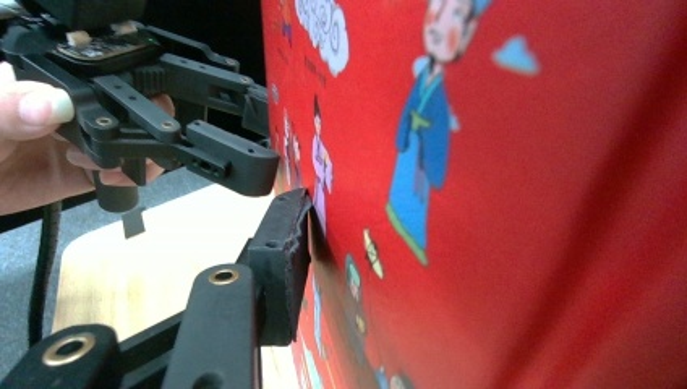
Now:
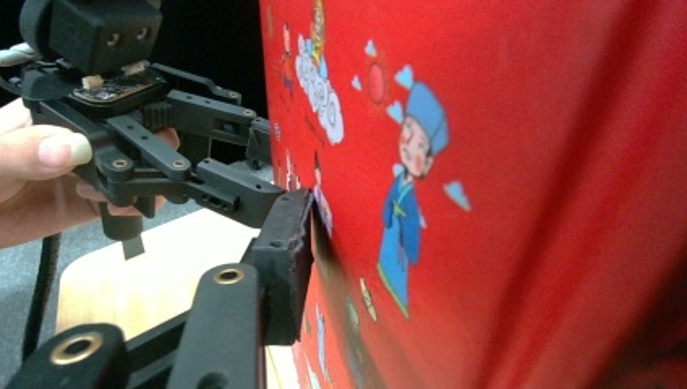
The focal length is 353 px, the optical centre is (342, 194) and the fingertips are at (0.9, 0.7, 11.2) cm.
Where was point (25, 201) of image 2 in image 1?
[17, 168]
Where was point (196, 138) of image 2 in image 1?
[192, 107]
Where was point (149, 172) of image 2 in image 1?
[136, 133]
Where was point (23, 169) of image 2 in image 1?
[4, 127]
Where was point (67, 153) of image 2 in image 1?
[47, 109]
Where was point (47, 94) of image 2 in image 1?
[30, 49]
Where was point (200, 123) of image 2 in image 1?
[195, 90]
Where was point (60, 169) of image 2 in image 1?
[42, 127]
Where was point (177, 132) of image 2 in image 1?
[172, 99]
